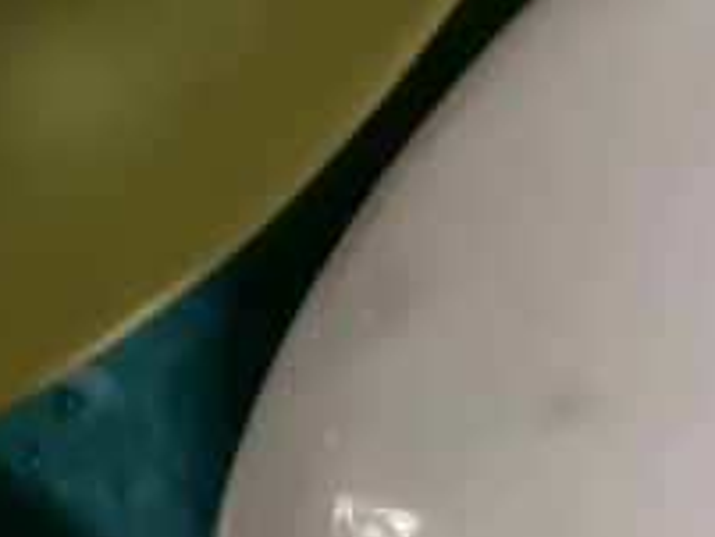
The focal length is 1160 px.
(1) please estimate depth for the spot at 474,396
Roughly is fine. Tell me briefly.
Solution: Measured from the camera, the spot at 474,396 is 12 cm away.
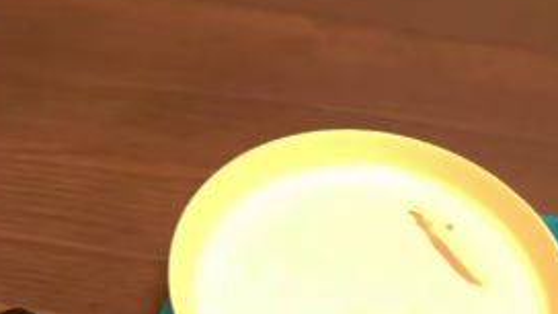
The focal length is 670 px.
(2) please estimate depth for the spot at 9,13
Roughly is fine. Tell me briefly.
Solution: Measured from the camera, the spot at 9,13 is 55 cm away.
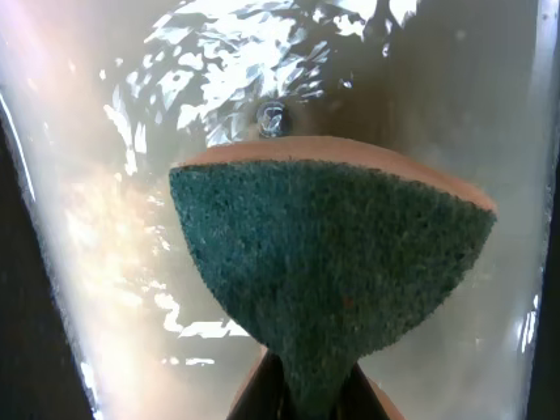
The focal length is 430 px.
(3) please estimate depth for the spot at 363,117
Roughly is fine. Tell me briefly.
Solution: Measured from the camera, the spot at 363,117 is 13 cm away.
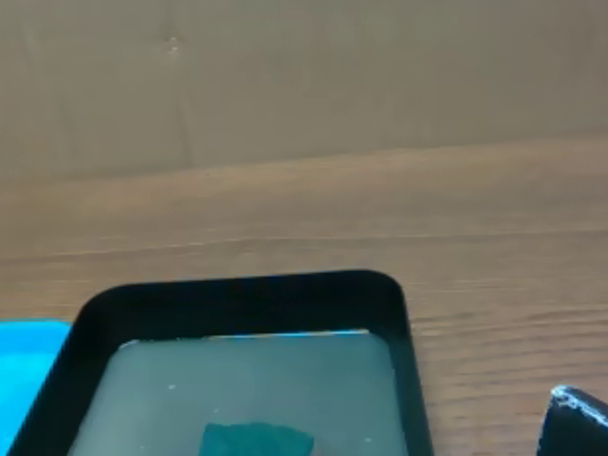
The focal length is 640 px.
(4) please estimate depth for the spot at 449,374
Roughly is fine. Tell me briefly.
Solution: Measured from the camera, the spot at 449,374 is 36 cm away.
